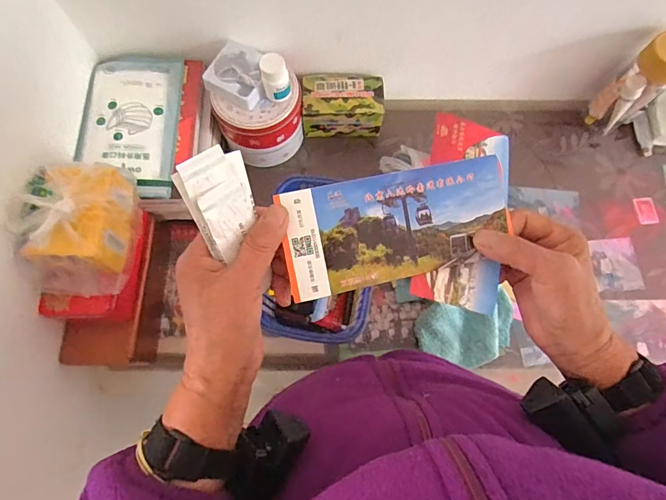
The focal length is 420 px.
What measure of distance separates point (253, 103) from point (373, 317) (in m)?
0.36

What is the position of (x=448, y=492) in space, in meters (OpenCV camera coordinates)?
(0.049, 0.103, 0.178)

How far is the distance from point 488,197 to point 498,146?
0.270ft

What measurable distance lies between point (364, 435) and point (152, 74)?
23.53 inches

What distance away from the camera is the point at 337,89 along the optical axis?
680mm

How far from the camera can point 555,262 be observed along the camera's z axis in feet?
0.97

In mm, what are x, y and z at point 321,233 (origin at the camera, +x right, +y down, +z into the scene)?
(-8, -12, 297)

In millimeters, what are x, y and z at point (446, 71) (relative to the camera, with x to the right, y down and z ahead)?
(231, -366, 860)

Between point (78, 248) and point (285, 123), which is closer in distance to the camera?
point (78, 248)

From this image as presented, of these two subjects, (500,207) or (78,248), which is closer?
(500,207)

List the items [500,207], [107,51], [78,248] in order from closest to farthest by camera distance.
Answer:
[500,207] → [78,248] → [107,51]

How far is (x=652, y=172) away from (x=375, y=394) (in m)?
0.69

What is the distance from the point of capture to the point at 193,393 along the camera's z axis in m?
0.26

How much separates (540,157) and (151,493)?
2.468ft

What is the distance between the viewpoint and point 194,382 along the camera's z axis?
0.26 metres

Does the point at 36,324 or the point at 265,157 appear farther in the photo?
the point at 265,157

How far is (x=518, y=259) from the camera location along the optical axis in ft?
1.00

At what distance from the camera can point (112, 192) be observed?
50.6 centimetres

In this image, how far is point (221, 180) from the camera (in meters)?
0.26

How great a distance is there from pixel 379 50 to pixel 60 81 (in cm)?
57.5

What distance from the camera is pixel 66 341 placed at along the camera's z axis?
55.7 centimetres

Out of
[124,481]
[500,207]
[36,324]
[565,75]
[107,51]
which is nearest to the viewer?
[124,481]

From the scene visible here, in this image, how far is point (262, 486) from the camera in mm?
278
